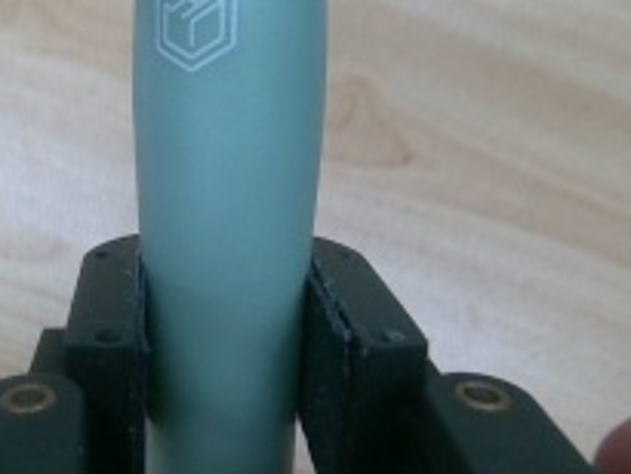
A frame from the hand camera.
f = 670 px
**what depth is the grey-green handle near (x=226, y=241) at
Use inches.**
3.3 in.

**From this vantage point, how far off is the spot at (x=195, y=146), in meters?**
0.081 m.

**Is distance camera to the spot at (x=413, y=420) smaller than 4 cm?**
No.

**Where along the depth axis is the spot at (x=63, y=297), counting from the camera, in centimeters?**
17.0 cm.

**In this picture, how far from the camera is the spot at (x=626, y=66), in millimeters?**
218 mm.

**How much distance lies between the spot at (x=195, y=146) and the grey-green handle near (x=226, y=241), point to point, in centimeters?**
1.3 cm.

